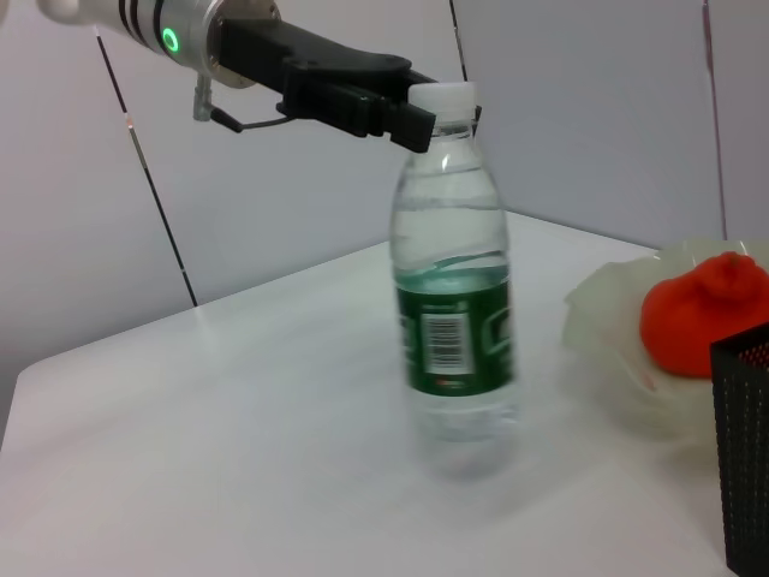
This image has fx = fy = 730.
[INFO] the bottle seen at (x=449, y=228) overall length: 22.4 cm
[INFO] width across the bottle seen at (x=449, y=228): 6.3 cm
